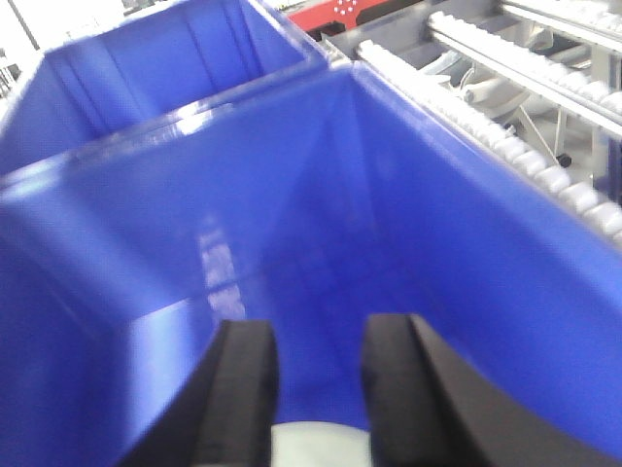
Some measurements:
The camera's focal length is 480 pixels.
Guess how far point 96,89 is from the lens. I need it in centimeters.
Around 78.2 centimeters
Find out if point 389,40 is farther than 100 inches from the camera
No
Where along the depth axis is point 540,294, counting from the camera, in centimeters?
Around 24.5 centimeters
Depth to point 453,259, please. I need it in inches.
Around 13.5 inches
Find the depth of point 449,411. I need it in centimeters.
Around 7.7 centimeters
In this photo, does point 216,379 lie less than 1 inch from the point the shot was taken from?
No
